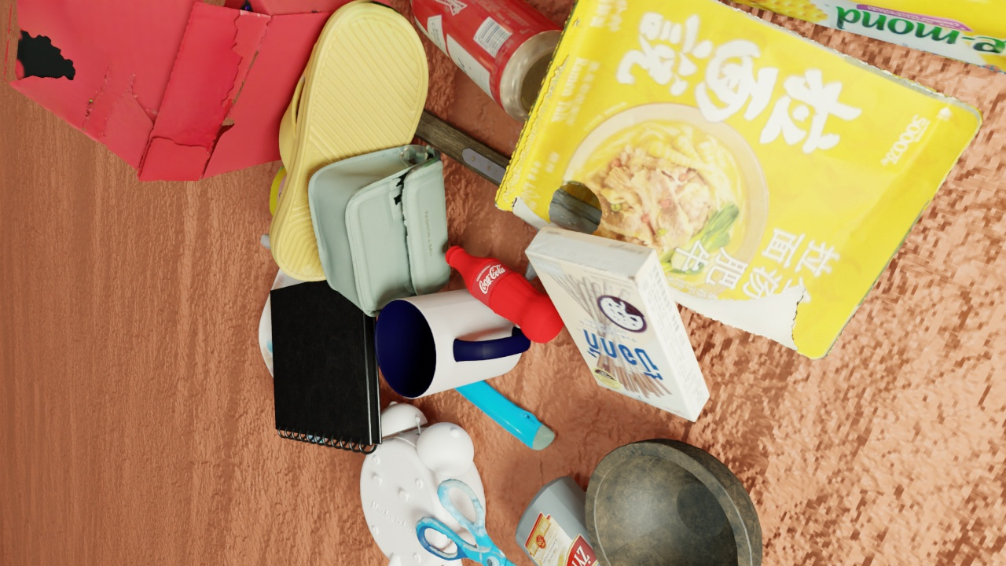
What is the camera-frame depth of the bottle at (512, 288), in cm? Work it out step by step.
Opposite edges: (449, 248), (559, 333)
True size parallel to the image plane: about 10.9 cm
Size in pixels = sqrt((559 - 449)^2 + (333 - 248)^2) = 139 px
Focal length: about 720 px
Depth = focal length * true size / size in pixels = 720 * 10.9 / 139 = 56.5 cm
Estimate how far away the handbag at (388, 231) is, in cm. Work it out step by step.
Opposite edges: (371, 152), (371, 316)
True size parallel to the image plane: about 13.8 cm
Size in pixels = 316 - 152 = 164 px
Depth = focal length * true size / size in pixels = 720 * 13.8 / 164 = 60.6 cm
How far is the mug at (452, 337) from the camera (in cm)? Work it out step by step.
Opposite edges: (380, 373), (530, 341)
True size parallel to the image plane: about 12.3 cm
Size in pixels = sqrt((530 - 380)^2 + (373 - 341)^2) = 153 px
Depth = focal length * true size / size in pixels = 720 * 12.3 / 153 = 57.9 cm
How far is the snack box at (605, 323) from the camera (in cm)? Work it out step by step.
Opposite edges: (580, 233), (683, 418)
True size parallel to the image plane: about 13.5 cm
Size in pixels = sqrt((683 - 580)^2 + (418 - 233)^2) = 212 px
Depth = focal length * true size / size in pixels = 720 * 13.5 / 212 = 45.8 cm
